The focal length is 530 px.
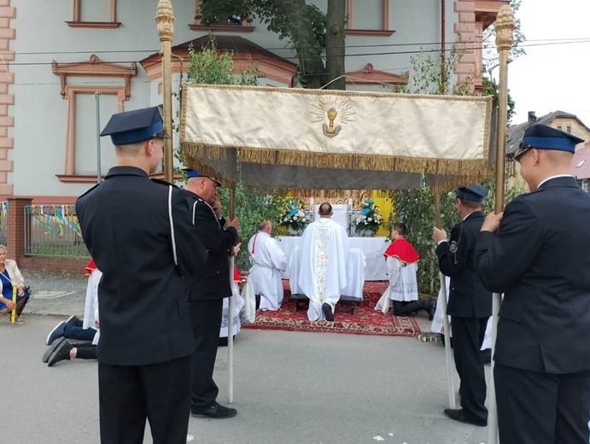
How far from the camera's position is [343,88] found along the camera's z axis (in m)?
12.0

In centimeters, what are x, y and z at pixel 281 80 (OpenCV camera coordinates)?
(-41, -420, 1576)

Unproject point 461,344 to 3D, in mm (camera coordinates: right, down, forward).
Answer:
(1370, 1008, 4363)

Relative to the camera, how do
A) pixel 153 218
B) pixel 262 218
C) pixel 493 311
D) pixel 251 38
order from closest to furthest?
1. pixel 153 218
2. pixel 493 311
3. pixel 262 218
4. pixel 251 38

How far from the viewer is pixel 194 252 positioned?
8.60 ft

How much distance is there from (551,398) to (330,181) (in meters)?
3.11

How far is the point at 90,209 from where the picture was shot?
256 cm

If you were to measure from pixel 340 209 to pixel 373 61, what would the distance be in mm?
6803

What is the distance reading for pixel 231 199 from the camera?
17.0 feet

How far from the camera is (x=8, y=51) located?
16.8 metres

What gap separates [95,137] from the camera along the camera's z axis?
56.7 feet

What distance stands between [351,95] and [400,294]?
5.73 m

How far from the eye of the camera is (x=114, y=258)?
2506 mm

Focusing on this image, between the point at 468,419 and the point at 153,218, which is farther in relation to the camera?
the point at 468,419

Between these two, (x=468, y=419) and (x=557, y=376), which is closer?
(x=557, y=376)

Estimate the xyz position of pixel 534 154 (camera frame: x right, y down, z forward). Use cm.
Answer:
(130, -37, 288)

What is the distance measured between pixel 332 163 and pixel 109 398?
218cm

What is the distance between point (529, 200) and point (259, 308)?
717 centimetres

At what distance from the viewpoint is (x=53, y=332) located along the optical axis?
6.75 m

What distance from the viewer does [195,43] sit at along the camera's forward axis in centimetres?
1539

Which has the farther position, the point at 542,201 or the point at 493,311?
the point at 493,311

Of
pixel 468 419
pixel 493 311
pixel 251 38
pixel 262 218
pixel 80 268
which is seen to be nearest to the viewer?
pixel 493 311

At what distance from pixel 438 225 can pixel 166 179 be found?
2505 millimetres
